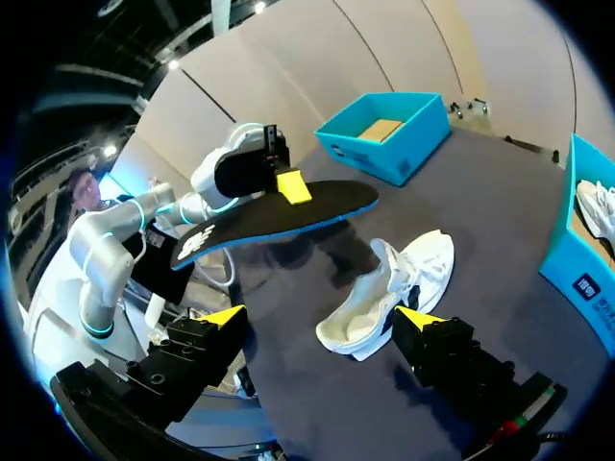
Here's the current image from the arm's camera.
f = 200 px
- For this image, determine the depth of the point at (456, 99). In centimeters, please.
= 151.6
- Depth reading at the point at (265, 390) in centimeters?
= 38.3
- Check which of the point at (376, 378) and the point at (383, 229) is farther from the camera.
= point at (383, 229)
